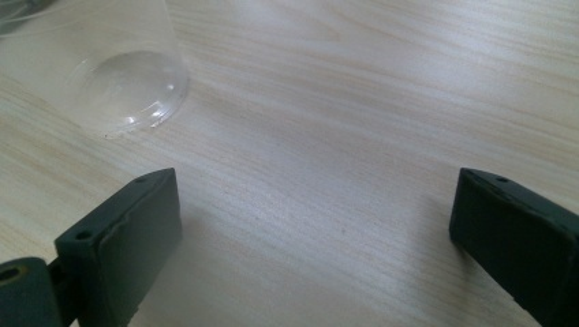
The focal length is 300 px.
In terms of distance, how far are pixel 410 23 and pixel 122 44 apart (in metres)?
0.139

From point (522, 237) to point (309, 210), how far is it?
0.061m

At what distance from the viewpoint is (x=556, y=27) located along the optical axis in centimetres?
15.0

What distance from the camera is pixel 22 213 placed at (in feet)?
0.353

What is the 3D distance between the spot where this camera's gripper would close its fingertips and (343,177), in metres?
0.012

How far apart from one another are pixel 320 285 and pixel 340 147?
0.052 meters

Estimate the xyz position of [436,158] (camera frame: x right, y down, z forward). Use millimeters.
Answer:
(58, -2, 117)

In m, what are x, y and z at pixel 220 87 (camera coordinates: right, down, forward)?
(-0.031, -0.034, 0.133)

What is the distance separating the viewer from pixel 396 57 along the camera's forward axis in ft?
0.463

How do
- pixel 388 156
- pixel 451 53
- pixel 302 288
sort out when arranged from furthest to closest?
pixel 451 53, pixel 388 156, pixel 302 288

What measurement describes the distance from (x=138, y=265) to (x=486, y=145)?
12.9 centimetres

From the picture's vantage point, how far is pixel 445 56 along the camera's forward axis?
14.2 cm

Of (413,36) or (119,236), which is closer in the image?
(119,236)

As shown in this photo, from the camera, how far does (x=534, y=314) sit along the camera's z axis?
6.4 centimetres

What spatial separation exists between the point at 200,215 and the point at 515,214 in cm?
9.2

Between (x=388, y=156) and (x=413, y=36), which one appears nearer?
(x=388, y=156)

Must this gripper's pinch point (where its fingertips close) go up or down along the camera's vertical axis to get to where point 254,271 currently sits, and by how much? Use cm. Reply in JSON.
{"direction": "down", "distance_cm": 2.9}

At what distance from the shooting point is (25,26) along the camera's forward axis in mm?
143

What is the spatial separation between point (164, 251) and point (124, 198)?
0.019m

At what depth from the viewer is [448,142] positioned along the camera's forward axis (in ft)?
0.393

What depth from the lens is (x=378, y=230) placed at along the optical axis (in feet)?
0.340

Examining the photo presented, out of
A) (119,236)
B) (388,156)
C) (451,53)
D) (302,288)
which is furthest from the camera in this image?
(451,53)

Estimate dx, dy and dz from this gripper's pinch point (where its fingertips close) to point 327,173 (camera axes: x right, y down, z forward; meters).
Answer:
(0.006, -0.002, 0.001)

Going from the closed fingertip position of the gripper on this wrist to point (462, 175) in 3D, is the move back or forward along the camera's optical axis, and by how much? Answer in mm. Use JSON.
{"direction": "back", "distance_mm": 30}

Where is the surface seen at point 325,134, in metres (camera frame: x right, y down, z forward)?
(0.015, -0.012, 0.122)

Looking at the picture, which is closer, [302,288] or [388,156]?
[302,288]

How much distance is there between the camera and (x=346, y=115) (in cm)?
12.6
